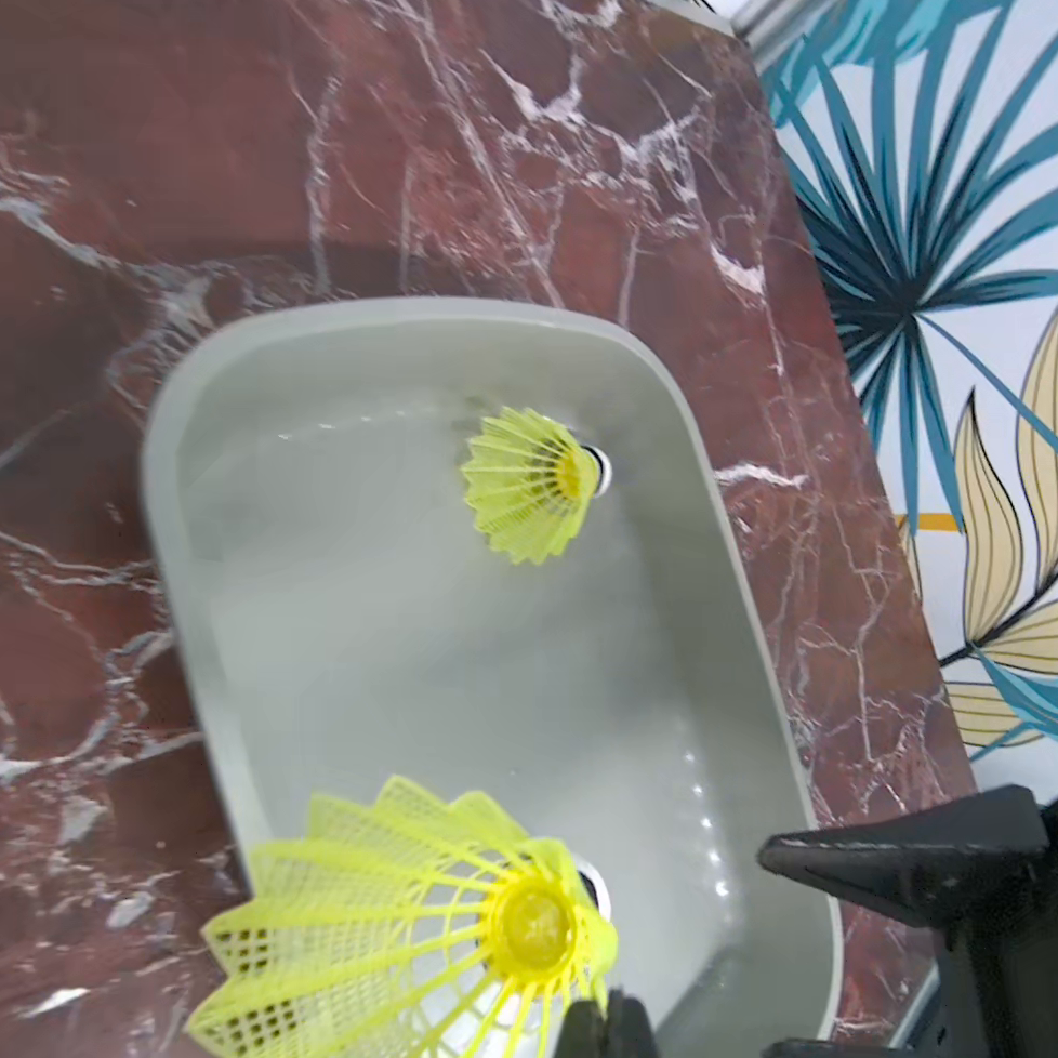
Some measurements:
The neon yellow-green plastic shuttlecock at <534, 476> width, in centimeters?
6.0 cm
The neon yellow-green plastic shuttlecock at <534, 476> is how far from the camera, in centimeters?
34.3 cm
